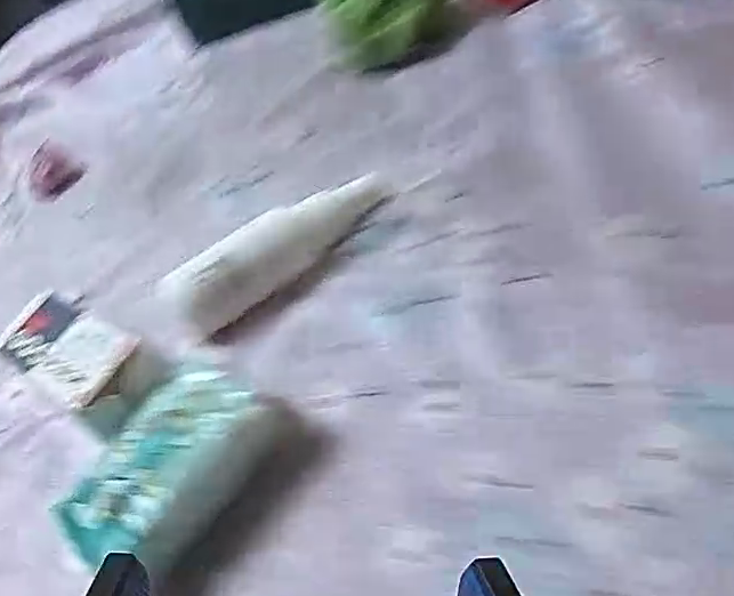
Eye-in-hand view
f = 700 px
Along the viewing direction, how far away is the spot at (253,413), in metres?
approx. 0.214 metres
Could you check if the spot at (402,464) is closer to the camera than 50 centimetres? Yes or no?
yes
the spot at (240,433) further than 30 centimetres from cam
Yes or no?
no
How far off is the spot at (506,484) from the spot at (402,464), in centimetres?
approx. 3.4 centimetres
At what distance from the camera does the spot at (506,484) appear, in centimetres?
approx. 20.0 centimetres
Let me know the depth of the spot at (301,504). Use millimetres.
approx. 216 millimetres
